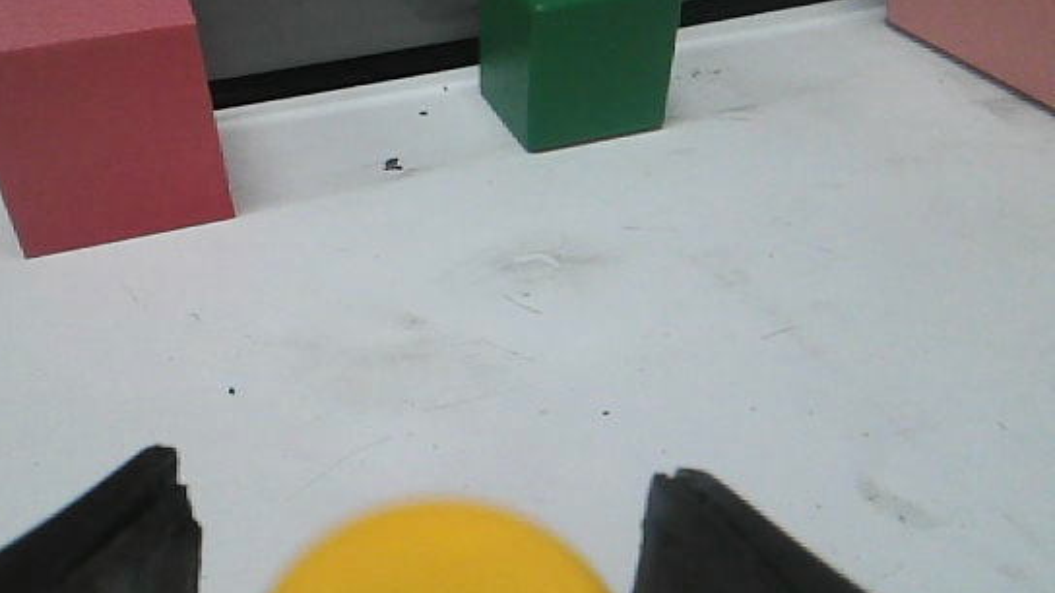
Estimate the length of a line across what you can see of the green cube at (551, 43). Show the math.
Physical size ≈ 6.2 cm
Edge pixels: (482, 45), (674, 41)
Size in pixels = √((674 - 482)² + (45 - 41)²) = 192 px
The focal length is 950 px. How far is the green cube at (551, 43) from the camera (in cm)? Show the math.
Distance from the camera = focal length × physical size / size in pixels = 950 × 6.2 / 192 = 30.7 cm
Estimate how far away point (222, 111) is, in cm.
33.2
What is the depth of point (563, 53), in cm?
28.7
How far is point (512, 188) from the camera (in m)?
0.291
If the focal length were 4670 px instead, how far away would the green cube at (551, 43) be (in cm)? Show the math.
Distance from the camera = focal length × physical size / size in pixels = 4670 × 6.2 / 192 = 150.8 cm
